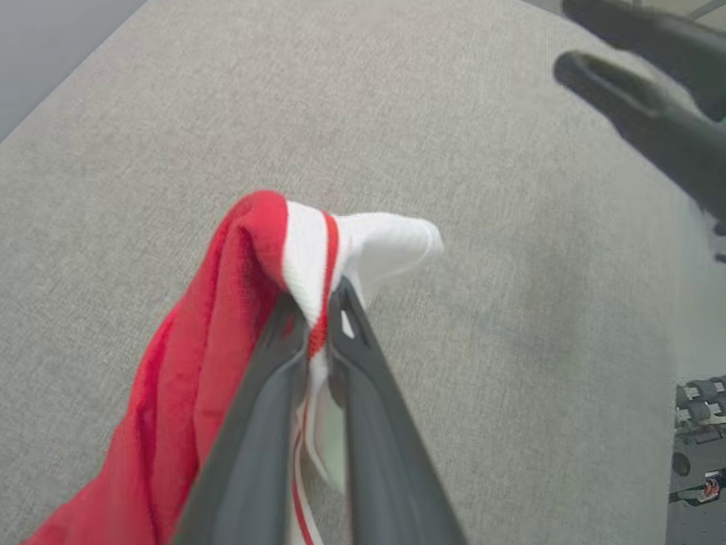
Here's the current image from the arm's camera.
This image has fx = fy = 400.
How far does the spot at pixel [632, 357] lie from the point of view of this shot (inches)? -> 11.1 inches
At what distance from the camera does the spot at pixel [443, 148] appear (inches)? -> 12.0 inches
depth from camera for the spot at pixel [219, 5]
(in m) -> 0.332 metres
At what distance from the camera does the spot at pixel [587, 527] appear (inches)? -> 9.0 inches
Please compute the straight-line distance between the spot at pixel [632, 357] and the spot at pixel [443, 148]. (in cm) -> 18.7 centimetres
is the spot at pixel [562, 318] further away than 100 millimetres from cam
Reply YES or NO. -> YES
